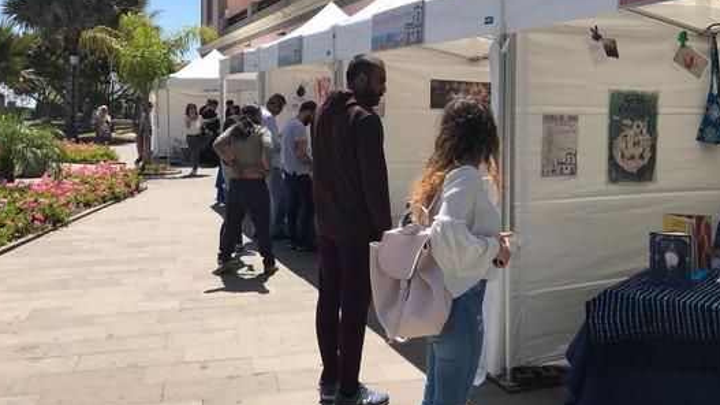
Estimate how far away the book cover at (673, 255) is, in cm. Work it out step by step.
Edge pixels: (671, 232), (671, 285)
Physical size ≈ 25.3 cm
Size in pixels = 285 - 232 = 53 px
Focal length ≈ 720 px
Depth = focal length × physical size / size in pixels = 720 × 25.3 / 53 = 343.7 cm
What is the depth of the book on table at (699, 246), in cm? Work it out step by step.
Edge pixels: (695, 214), (695, 272)
Physical size ≈ 30.3 cm
Size in pixels = 272 - 214 = 58 px
Depth = focal length × physical size / size in pixels = 720 × 30.3 / 58 = 376.1 cm
